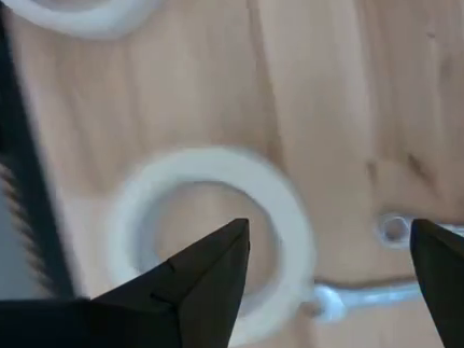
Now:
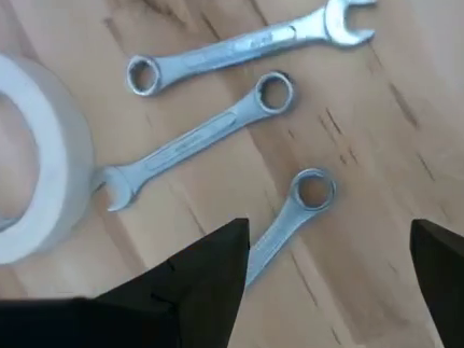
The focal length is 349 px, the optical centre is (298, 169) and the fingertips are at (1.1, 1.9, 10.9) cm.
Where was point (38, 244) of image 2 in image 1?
[263, 334]
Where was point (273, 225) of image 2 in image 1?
out of view
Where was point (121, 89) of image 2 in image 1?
[361, 226]
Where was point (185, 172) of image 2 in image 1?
[396, 312]
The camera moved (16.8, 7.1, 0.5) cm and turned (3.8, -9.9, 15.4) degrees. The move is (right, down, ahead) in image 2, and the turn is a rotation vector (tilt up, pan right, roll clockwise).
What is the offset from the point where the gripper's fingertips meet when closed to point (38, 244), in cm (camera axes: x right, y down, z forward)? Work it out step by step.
Match in image 1: (263, 334)
Lens distortion: small
With the camera's turn undone = (263, 334) rotated by (-3.8, 9.9, -15.4) degrees = (373, 360)
Shift in x = 373 - 38 = 335 px
Pixels from centre = 373 - 298 = 75 px
Depth = (focal length * move right - pixels from centre * move ahead) / shift = (349 * 16.8 - 75 * 0.5) / 335 = (5863.2 - 37.5) / 335 = 5825.7 / 335 = 17.4 cm
Right of the camera: about -13.1 cm
Down from the camera: about 3.8 cm
From the fingertips = (right, down, depth) - fingertips = (-13.1, 3.8, 17.4) - (1.1, 1.9, 10.9) = (-14.2, 1.9, 6.5) cm
Is that point where the fingertips would close? no
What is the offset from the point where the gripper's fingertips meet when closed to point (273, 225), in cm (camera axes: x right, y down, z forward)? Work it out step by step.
Match in image 1: out of view, so can't triangulate
Depth: about 17.0 cm
Right of the camera = (x - centre x) * depth / focal length = (273 - 298) * 17.0 / 349 = -1.2 cm
Down from the camera = (y - centre y) * depth / focal length = (225 - 169) * 17.0 / 349 = 2.7 cm
From the fingertips = (right, down, depth) - fingertips = (-1.2, 2.7, 17.0) - (1.1, 1.9, 10.9) = (-2.3, 0.8, 6.1) cm
Is that point where the fingertips would close? no
